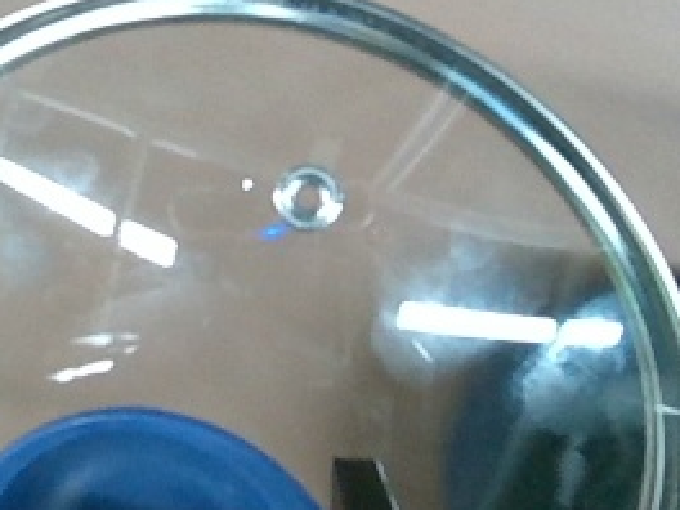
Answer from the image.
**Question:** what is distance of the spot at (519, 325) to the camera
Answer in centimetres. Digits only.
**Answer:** 22.1

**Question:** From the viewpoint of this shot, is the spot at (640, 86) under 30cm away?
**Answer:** no

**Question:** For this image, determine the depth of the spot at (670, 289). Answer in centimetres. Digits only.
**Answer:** 19.2

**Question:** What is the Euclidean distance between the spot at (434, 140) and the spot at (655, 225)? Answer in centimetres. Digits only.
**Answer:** 11.0

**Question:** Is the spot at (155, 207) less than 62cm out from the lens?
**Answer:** yes

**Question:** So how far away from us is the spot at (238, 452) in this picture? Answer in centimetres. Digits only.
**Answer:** 14.0

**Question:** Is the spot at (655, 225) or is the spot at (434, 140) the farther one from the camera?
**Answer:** spot at (655, 225)

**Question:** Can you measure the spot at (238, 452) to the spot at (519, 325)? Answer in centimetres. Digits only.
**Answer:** 9.6

